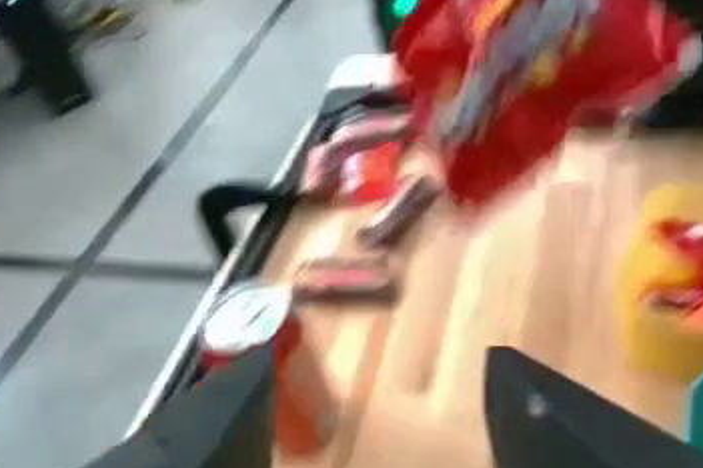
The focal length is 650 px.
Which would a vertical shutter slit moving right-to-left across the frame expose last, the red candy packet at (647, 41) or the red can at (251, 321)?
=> the red can
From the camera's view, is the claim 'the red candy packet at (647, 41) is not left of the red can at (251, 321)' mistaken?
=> no
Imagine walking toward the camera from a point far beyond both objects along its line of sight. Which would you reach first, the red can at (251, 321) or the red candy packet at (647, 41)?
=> the red can
